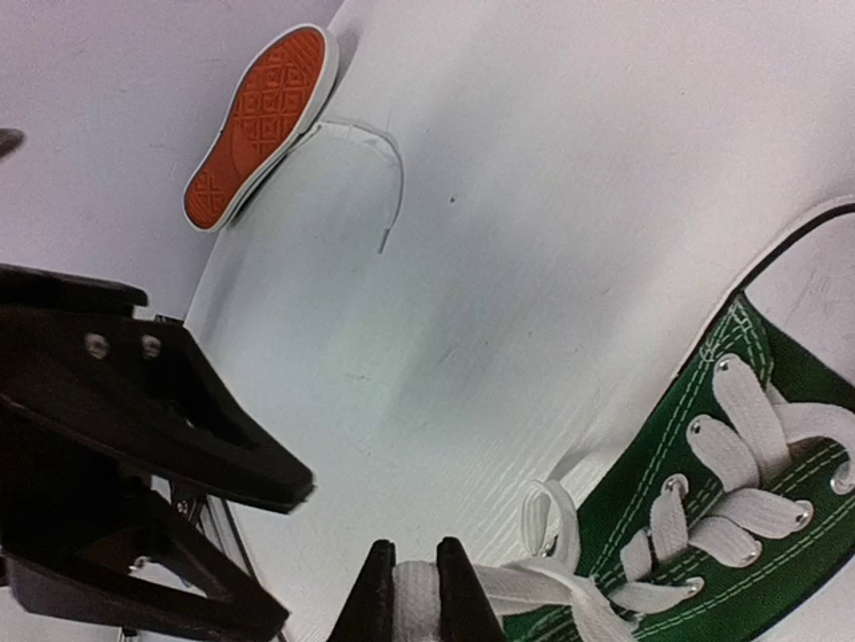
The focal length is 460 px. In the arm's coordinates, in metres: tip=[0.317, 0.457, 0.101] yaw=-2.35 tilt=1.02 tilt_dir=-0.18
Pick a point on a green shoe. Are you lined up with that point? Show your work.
Green shoe: at (719, 522)
Going straight down, the gripper lands at: (597, 507)
Offset right in the picture ≈ 0.056 m
Offset up in the picture ≈ -0.001 m
Picture right, in the arm's axes = (cos(yaw), sin(yaw)) = (cos(-2.35), sin(-2.35)) = (-0.703, -0.711)
Picture up, in the arm's axes = (-sin(yaw), cos(yaw)) = (0.711, -0.703)
Move = offset right × picture right + offset up × picture up = 0.056 × (-0.703, -0.711) + (-0.001) × (0.711, -0.703) = (-0.040, -0.039) m
Goal = tip + move = (0.317, 0.457) + (-0.040, -0.039) = (0.277, 0.418) m
Distance to move = √((-0.040)² + (-0.039)²) = 0.056 m
Lined up (within 0.02 m)? 0.056 ≥ 0.02, so no
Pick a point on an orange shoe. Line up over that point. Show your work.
Orange shoe: at (286, 86)
Going straight down, the gripper lands at: (597, 507)
Offset right in the picture ≈ -0.218 m
Offset up in the picture ≈ 0.349 m
Picture right, in the arm's axes = (cos(yaw), sin(yaw)) = (cos(-2.35), sin(-2.35)) = (-0.703, -0.711)
Picture up, in the arm's axes = (-sin(yaw), cos(yaw)) = (0.711, -0.703)
Move = offset right × picture right + offset up × picture up = -0.218 × (-0.703, -0.711) + 0.349 × (0.711, -0.703) = (0.401, -0.090) m
Goal = tip + move = (0.317, 0.457) + (0.401, -0.090) = (0.718, 0.367) m
Distance to move = √(0.401² + (-0.090)²) = 0.411 m
Already lined up (within 0.02 m)? 0.411 ≥ 0.02, so no
